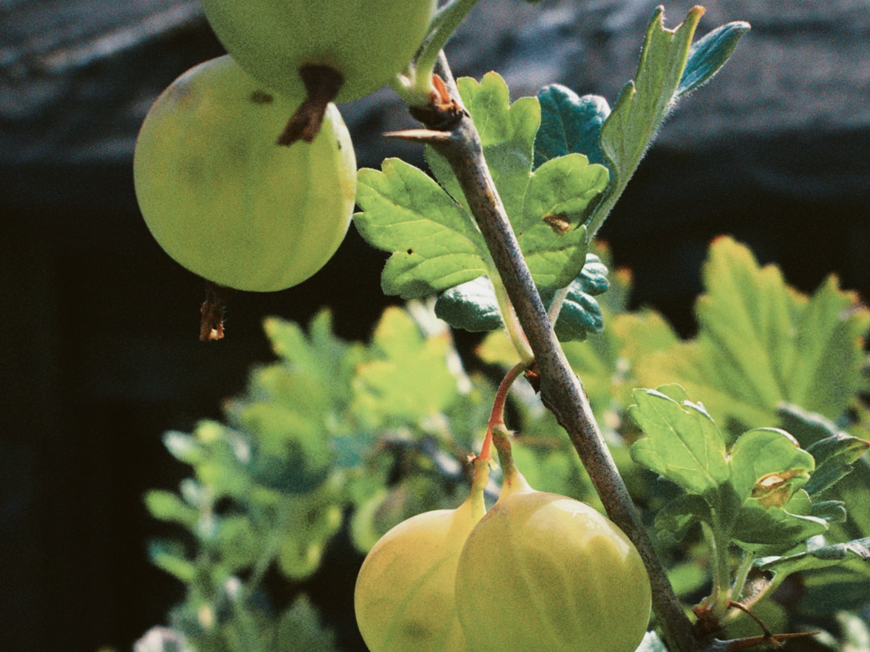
The segment joining the reddish stem at pixel 499,408 and the gooseberry at pixel 241,182 has a length of 3.1 centimeters.
The gooseberry at pixel 241,182 is roughly 1.9 centimeters across.
